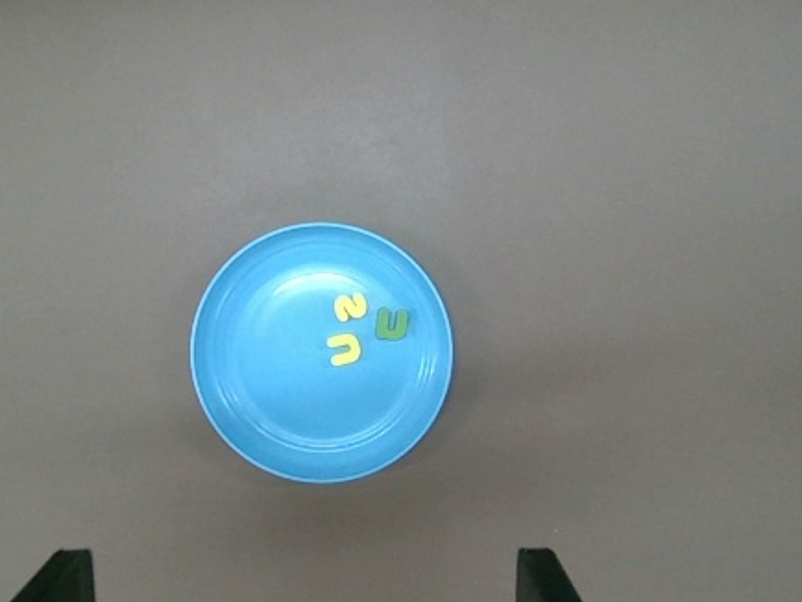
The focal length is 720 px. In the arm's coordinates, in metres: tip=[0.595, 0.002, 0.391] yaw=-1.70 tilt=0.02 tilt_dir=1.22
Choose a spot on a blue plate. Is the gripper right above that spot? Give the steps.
Blue plate: pixel (320, 333)
Where the gripper would land: (350, 332)
Error right in the image: about -0.023 m
Error up in the image: about -0.001 m
Image right, in the arm's axes = (cos(yaw), sin(yaw)) = (cos(-1.70), sin(-1.70)) = (-0.129, -0.992)
Image up, in the arm's axes = (-sin(yaw), cos(yaw)) = (0.992, -0.129)
Move = error right * image right + error up * image up = -0.023 * (-0.129, -0.992) + (-0.001) * (0.992, -0.129) = (0.002, 0.023) m
Target = tip + move = (0.595, 0.002) + (0.002, 0.023) = (0.597, 0.025) m
Length of the move = sqrt(0.002^2 + 0.023^2) = 0.023 m
Lined up (within 0.02 m)? 0.023 >= 0.02, so no
